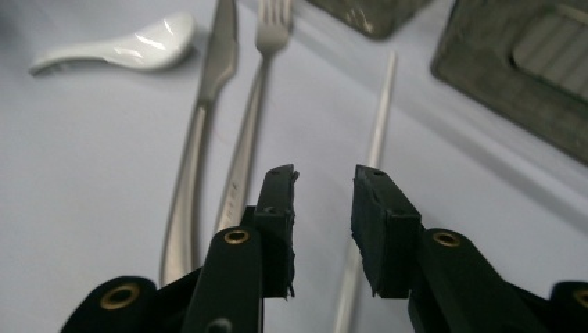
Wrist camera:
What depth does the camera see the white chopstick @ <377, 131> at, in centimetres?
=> The white chopstick @ <377, 131> sits 16.7 centimetres from the camera.
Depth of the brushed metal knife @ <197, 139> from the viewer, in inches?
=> The distance from the camera to the brushed metal knife @ <197, 139> is 6.9 inches.
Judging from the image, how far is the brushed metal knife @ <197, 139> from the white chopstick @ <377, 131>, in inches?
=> Between the brushed metal knife @ <197, 139> and the white chopstick @ <377, 131>, the distance is 4.1 inches.
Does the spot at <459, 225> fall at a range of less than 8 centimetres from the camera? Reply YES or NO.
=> NO
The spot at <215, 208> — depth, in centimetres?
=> In camera coordinates, the spot at <215, 208> has a depth of 16.1 centimetres.
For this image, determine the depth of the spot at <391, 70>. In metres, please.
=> The distance from the camera to the spot at <391, 70> is 0.183 metres.
